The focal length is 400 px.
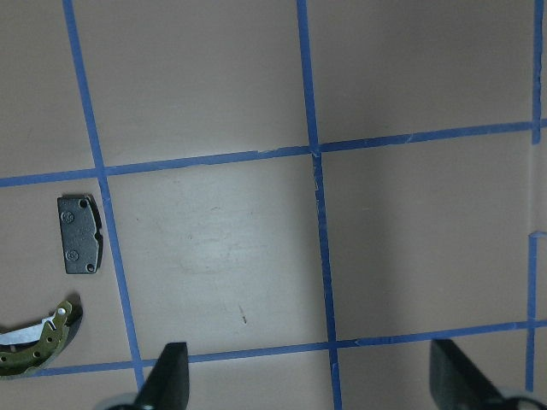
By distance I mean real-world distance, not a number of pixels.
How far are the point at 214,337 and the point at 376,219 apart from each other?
239 mm

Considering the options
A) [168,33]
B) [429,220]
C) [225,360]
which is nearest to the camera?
[168,33]

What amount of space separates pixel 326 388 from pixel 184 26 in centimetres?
44.9

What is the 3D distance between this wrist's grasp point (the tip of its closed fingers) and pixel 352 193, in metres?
0.30

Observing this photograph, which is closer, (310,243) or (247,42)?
(247,42)

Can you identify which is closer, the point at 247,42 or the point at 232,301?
the point at 247,42

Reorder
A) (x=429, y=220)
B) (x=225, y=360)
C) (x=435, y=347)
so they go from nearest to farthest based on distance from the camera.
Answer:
(x=435, y=347), (x=429, y=220), (x=225, y=360)

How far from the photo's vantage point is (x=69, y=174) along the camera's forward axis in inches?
17.34

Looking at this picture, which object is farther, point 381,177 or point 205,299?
point 205,299

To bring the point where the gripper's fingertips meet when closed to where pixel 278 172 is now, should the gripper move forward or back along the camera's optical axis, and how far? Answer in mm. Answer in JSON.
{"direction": "forward", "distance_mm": 280}

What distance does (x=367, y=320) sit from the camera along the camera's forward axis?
47.5cm

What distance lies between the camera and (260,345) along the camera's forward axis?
48.2 centimetres

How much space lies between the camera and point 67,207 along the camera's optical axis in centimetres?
43.8

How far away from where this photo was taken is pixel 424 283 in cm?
46.6

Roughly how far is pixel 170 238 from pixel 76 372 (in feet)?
0.70

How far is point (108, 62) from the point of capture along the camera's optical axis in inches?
16.43

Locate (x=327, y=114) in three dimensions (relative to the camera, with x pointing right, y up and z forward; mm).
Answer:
(56, 99, 428)

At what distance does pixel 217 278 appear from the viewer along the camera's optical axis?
46.5cm

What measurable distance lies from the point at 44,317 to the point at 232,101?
340mm

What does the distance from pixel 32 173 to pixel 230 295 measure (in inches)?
10.24

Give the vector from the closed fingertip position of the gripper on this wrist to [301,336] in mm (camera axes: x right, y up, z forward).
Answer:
(18, -100, 319)

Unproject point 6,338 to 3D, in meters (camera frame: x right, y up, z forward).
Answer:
(-0.317, -0.156, 0.465)

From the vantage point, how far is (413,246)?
45.7cm

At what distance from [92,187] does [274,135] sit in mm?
212

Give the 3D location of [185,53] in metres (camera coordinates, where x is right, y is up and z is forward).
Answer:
(-0.094, 0.161, 0.416)

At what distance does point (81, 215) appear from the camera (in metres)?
0.44

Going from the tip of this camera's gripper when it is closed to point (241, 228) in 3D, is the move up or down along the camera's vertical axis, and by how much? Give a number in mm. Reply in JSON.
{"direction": "up", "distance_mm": 32}
